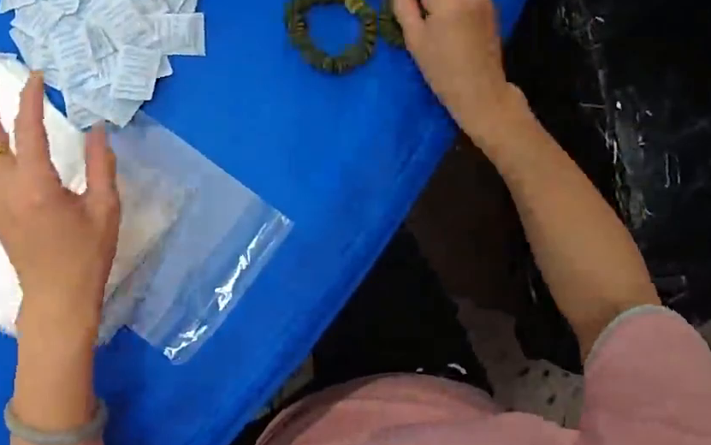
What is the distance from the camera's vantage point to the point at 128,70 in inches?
13.87

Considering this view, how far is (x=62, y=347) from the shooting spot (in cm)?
26.5

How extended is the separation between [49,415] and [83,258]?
10.9cm

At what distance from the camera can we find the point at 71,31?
0.346 metres

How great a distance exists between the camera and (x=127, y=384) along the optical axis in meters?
0.374

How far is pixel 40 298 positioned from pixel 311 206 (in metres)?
0.200

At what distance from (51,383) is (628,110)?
994mm

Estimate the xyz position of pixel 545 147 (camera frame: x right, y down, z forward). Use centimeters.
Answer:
(14.8, -5.0, 38.1)

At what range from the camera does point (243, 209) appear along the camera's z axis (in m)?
0.377

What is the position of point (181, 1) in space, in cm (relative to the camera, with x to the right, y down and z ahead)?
(-13.0, -17.2, 36.6)

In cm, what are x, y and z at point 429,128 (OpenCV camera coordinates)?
(5.9, -7.0, 40.2)

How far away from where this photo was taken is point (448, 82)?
366 mm

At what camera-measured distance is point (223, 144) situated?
0.378 meters

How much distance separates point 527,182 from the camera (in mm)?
388

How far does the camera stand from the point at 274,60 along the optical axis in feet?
1.260
